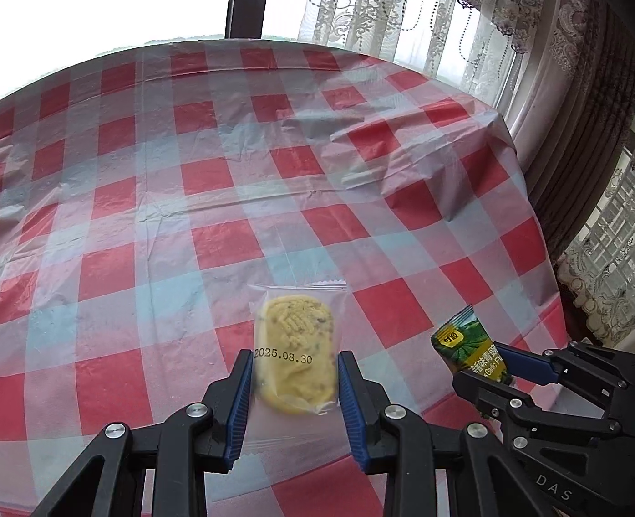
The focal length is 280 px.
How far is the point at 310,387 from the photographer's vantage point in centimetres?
10.1

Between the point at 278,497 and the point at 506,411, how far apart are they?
0.13m

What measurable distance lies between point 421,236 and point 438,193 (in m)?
0.06

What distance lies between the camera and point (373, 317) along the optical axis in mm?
218

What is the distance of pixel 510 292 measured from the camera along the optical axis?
0.909ft

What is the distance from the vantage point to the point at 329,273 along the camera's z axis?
0.24 meters

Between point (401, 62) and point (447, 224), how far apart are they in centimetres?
50.4

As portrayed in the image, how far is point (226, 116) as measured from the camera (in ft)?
1.12

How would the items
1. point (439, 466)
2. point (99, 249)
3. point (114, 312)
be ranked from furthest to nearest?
point (99, 249) > point (114, 312) > point (439, 466)

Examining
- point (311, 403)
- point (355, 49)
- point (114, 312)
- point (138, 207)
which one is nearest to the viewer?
point (311, 403)

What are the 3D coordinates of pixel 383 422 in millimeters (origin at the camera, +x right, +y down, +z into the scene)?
(21, 48, 72)

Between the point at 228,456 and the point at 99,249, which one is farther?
the point at 99,249

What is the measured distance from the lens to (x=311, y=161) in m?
0.35

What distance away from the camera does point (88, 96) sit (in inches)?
10.17

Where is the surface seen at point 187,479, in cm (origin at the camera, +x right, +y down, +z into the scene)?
(-2.8, 4.9, 4.3)

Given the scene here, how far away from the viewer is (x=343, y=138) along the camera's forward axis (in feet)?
1.19

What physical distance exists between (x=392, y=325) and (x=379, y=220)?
13.4 cm

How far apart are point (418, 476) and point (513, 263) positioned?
0.33 meters

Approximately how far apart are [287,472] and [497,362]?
15.0 centimetres

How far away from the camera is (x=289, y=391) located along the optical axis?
0.322 feet

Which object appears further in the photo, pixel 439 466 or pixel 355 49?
pixel 355 49

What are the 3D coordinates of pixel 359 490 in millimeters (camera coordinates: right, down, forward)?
(29, 137, 125)

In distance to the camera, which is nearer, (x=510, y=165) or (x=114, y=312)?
(x=114, y=312)
